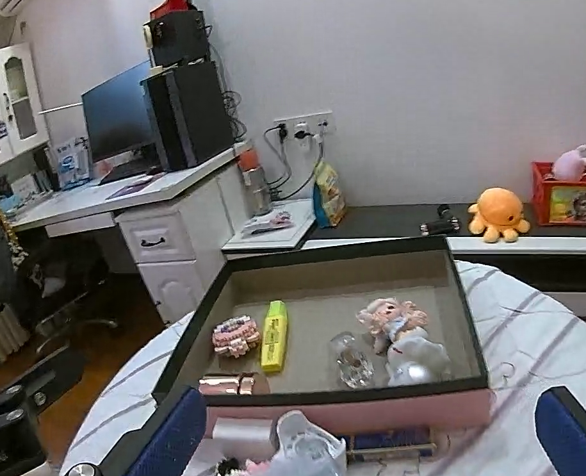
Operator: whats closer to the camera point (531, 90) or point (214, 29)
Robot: Point (531, 90).
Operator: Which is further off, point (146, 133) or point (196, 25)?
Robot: Point (146, 133).
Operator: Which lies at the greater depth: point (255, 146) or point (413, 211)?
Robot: Point (255, 146).
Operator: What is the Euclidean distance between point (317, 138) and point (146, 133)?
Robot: Around 75cm.
